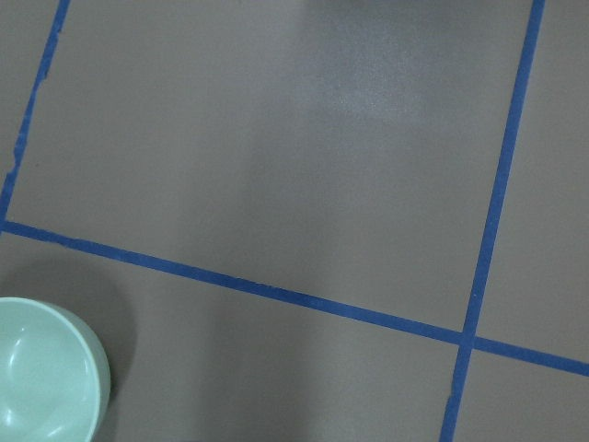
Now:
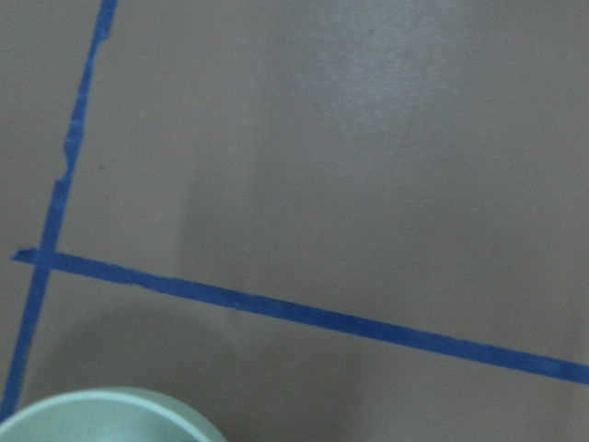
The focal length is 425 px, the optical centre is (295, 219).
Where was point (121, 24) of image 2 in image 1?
[54, 70]
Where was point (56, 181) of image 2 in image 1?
[7, 174]
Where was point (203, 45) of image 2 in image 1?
[107, 86]
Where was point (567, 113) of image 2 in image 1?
[341, 138]
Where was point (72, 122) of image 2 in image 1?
[19, 134]
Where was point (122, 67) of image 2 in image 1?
[54, 99]
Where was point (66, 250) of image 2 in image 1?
[12, 219]
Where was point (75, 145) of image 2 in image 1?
[20, 150]
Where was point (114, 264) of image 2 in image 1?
[42, 229]
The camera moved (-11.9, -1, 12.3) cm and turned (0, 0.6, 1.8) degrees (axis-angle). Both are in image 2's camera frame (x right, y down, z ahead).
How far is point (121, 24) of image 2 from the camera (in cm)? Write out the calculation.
In image 1: (54, 70)
Lens distortion: small
Without the rotation = (54, 70) rotated by (0, -0.6, -1.8) degrees = (43, 77)
Disparity in x = 43 − 121 = -78 px
Pixels from centre = 43 − 295 = -252 px
Depth = (focal length × move right − pixels from centre × move ahead) ÷ disparity = (425 × (-11.9) − (-252) × 12.3) ÷ (-78) = (-5057.5 − (-3099.6)) ÷ (-78) = -1957.9 ÷ (-78) = 25.1 cm
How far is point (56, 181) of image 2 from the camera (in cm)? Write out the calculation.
In image 1: (7, 174)
Lens distortion: small
Without the rotation = (7, 174) rotated by (0, -0.6, -1.8) degrees = (-1, 183)
Disparity in x = -1 − 56 = -57 px
Pixels from centre = -1 − 295 = -296 px
Depth = (focal length × move right − pixels from centre × move ahead) ÷ disparity = (425 × (-11.9) − (-296) × 12.3) ÷ (-57) = (-5057.5 − (-3640.8)) ÷ (-57) = -1416.7 ÷ (-57) = 24.9 cm
